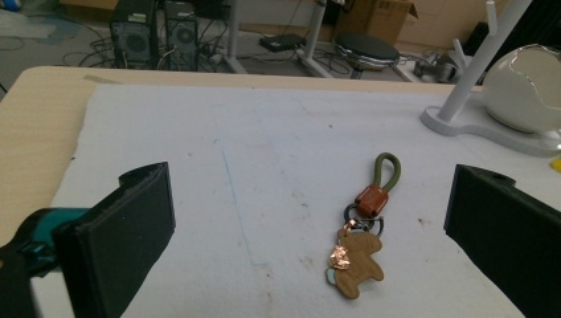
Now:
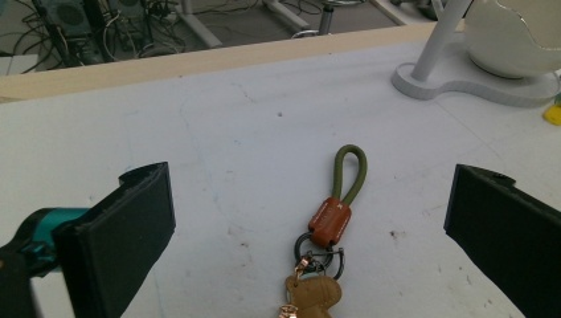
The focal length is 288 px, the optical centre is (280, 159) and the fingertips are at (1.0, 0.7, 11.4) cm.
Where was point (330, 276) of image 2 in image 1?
[372, 233]
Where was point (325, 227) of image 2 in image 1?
[368, 202]
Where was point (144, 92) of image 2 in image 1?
[226, 93]
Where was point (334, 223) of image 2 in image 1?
[375, 201]
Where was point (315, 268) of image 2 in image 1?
[360, 227]
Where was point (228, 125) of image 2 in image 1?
[290, 126]
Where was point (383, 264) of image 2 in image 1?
[412, 238]
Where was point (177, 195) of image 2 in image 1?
[253, 164]
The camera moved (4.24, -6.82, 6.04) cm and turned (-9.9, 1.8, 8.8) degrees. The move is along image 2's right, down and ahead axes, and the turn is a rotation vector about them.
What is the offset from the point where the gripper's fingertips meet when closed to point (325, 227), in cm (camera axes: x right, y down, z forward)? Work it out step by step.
In image 1: (368, 202)
Lens distortion: small
With the camera's turn undone = (368, 202) rotated by (9.9, -1.8, -8.8) degrees = (359, 139)
Parallax in y = 139 - 227 = -88 px
Pixels from centre = 139 - 159 = -20 px
Depth = (focal length * move down - pixels from centre * move ahead) / parallax = (288 * (-6.82) - (-20) * 6.04) / (-88) = (-1964.16 - (-120.8)) / (-88) = -1843.36 / (-88) = 20.9 cm
Right of the camera = (x - centre x) * depth / focal length = (325 - 280) * 20.9 / 288 = 3.3 cm
Down from the camera = (y - centre y) * depth / focal length = (227 - 159) * 20.9 / 288 = 4.9 cm
Offset = (right, down, depth) - fingertips = (3.3, 4.9, 20.9) - (1.0, 0.7, 11.4) = (2.3, 4.2, 9.5) cm
Between the fingers? no
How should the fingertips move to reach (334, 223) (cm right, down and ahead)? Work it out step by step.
In image 1: (375, 201)
Lens distortion: small
With the camera's turn undone = (375, 201) rotated by (9.9, -1.8, -8.8) degrees = (366, 137)
Parallax in y = 137 - 223 = -86 px
Pixels from centre = 137 - 159 = -22 px
Depth = (focal length * move down - pixels from centre * move ahead) / parallax = (288 * (-6.82) - (-22) * 6.04) / (-86) = (-1964.16 - (-132.88)) / (-86) = -1831.28 / (-86) = 21.3 cm
Right of the camera = (x - centre x) * depth / focal length = (334 - 280) * 21.3 / 288 = 4.0 cm
Down from the camera = (y - centre y) * depth / focal length = (223 - 159) * 21.3 / 288 = 4.7 cm
Offset = (right, down, depth) - fingertips = (4.0, 4.7, 21.3) - (1.0, 0.7, 11.4) = (3.0, 4.0, 9.9) cm
Between the fingers? no
